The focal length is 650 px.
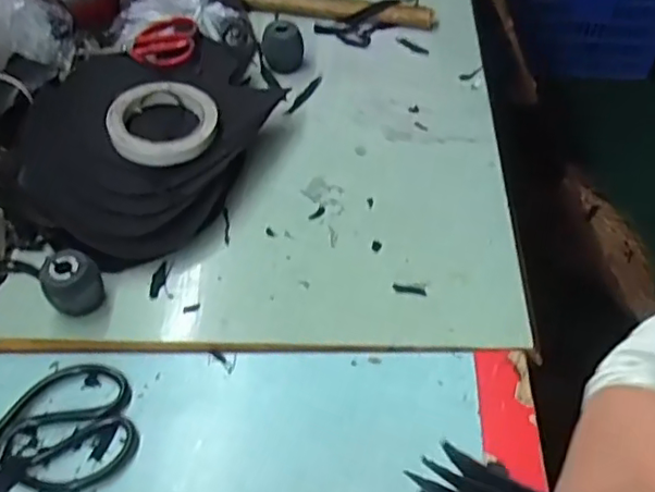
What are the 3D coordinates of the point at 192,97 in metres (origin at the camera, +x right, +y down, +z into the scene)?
(-0.137, -0.150, 0.653)

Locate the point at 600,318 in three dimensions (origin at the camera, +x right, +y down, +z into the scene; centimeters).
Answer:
(55.6, 14.8, 132.0)

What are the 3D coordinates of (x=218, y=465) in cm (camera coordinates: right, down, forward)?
(-8.6, 17.2, 50.6)

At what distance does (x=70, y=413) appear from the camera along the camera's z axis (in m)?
0.532

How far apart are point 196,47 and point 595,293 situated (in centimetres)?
98.1

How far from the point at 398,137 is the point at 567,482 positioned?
1.628 feet

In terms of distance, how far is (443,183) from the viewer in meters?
0.656

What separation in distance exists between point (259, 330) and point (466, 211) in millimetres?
235

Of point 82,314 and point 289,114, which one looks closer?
point 82,314

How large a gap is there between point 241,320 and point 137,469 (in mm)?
146

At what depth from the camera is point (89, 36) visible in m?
0.771

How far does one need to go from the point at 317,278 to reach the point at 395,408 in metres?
0.139

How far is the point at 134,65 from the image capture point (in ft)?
2.327

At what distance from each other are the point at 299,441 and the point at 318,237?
0.196 metres

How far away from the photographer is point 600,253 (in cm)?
134.2

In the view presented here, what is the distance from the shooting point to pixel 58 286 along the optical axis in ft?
1.762

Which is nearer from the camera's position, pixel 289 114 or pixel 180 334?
pixel 180 334

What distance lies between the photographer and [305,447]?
51.4 centimetres

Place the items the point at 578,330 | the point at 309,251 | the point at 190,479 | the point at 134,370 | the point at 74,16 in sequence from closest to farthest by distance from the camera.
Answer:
the point at 190,479 → the point at 134,370 → the point at 309,251 → the point at 74,16 → the point at 578,330

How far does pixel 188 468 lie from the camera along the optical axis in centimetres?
50.5

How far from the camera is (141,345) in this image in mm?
562

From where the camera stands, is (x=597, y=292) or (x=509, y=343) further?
(x=597, y=292)

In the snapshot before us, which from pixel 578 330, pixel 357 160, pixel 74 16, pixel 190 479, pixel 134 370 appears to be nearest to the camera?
pixel 190 479
